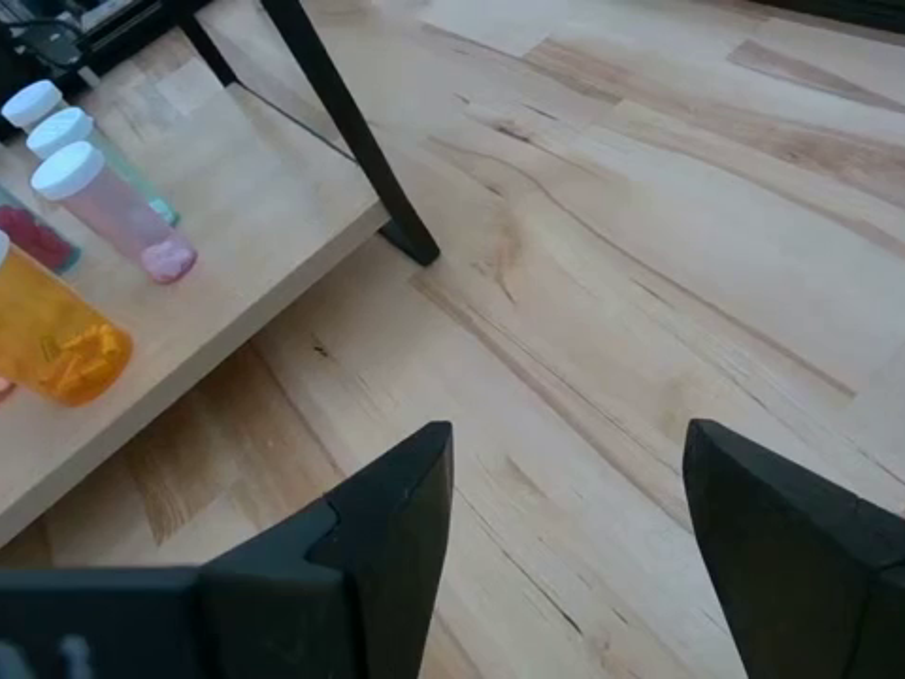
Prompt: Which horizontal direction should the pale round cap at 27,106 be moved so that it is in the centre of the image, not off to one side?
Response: right

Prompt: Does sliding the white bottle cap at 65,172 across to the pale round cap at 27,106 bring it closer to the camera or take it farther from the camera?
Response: farther

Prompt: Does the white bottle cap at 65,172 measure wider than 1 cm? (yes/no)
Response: yes

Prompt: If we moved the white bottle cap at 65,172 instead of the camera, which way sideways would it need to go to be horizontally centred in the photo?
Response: right

